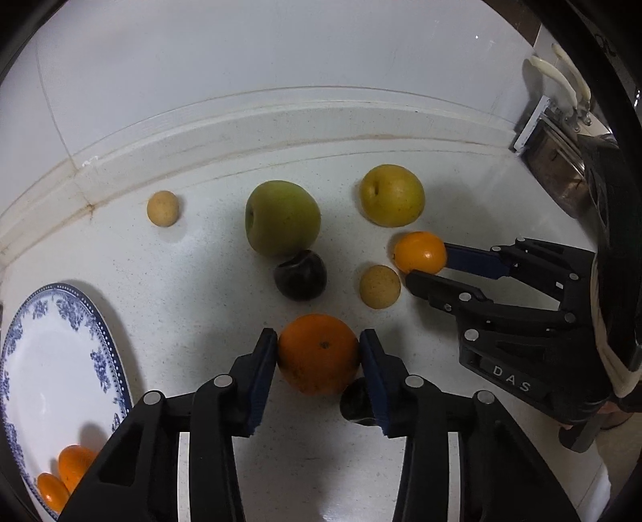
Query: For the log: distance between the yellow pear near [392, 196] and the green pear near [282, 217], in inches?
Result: 3.0 in
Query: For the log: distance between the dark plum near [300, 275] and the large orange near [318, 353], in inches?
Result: 1.8 in
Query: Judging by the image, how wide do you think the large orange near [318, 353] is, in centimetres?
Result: 3.7 cm
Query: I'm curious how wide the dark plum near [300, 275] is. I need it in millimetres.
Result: 29 mm
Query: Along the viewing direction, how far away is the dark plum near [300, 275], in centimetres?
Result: 13.3 cm
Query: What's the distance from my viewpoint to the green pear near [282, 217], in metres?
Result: 0.128 m
